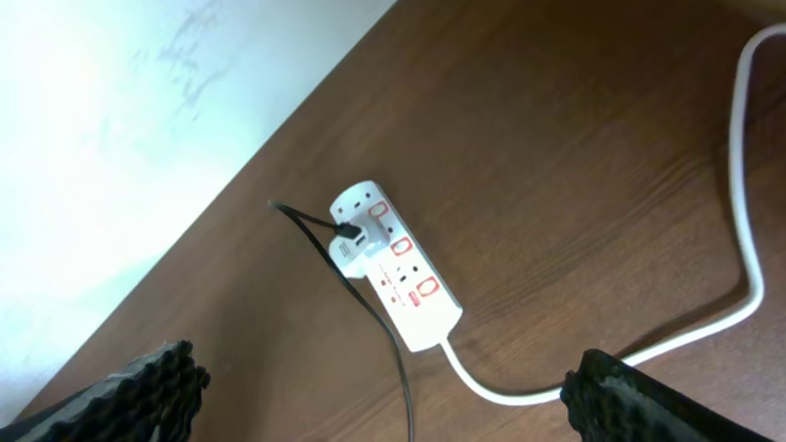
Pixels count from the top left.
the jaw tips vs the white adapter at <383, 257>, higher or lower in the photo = Lower.
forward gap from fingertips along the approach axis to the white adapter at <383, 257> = 31.3 centimetres.
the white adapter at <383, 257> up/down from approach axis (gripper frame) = 15.0 centimetres down.
